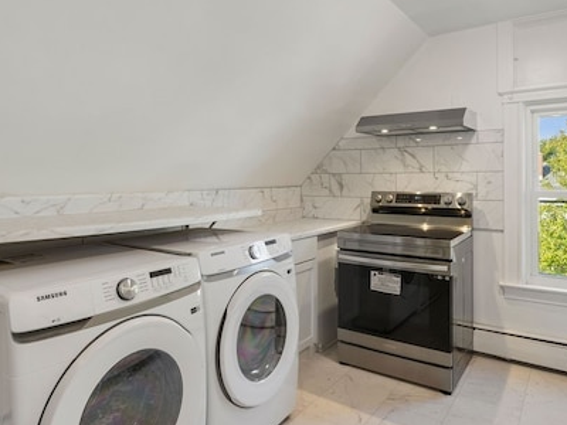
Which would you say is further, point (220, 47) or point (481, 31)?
point (481, 31)

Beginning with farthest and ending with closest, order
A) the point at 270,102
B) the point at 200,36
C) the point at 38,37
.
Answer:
the point at 270,102 > the point at 200,36 > the point at 38,37

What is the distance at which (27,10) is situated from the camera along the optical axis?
1342mm

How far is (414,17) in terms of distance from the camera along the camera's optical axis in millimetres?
2655

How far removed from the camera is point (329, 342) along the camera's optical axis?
317 cm

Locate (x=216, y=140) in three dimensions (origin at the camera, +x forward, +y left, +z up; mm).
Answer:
(2464, 400, 434)

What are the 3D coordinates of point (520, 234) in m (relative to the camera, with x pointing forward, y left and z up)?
(2.79, -1.59, -0.14)

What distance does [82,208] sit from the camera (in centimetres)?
212

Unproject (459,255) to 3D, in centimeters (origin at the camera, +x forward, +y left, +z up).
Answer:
(259, -109, -26)

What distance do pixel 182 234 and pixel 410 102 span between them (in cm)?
200

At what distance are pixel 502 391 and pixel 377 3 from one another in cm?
239

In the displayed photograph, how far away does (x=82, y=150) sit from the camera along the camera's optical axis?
194cm

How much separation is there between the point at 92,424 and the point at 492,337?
2.58m

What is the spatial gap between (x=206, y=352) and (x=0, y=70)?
1269 mm

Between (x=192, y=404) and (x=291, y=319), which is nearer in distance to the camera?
(x=192, y=404)

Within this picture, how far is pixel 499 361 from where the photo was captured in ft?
9.49

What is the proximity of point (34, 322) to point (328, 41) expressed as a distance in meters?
1.98

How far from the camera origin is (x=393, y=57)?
2.94m

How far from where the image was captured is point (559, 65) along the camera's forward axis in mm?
2565

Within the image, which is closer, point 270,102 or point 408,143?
point 270,102

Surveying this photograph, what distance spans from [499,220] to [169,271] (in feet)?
7.63

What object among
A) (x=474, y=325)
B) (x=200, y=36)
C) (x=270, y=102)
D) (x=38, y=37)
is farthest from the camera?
(x=474, y=325)

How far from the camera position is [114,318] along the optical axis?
1.31 meters
